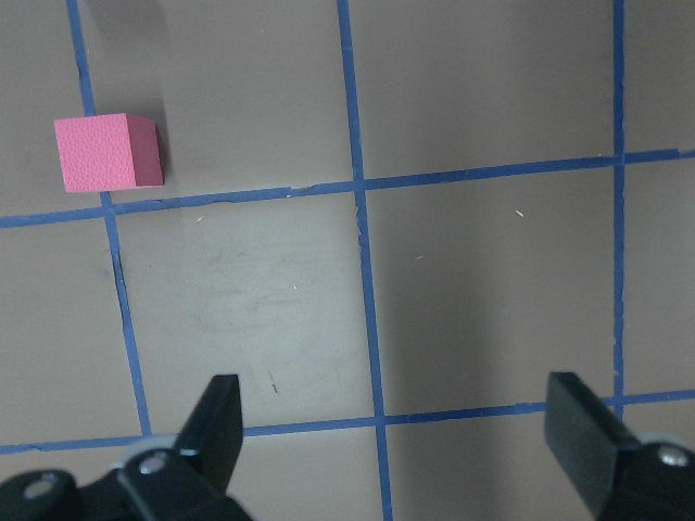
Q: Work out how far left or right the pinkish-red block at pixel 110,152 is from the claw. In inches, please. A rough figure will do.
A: Left: 9 in.
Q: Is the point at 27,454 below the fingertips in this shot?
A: Yes.
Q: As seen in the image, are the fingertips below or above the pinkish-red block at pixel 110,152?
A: Below.
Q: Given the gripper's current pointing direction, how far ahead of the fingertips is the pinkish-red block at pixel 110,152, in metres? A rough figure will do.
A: 0.27 m.
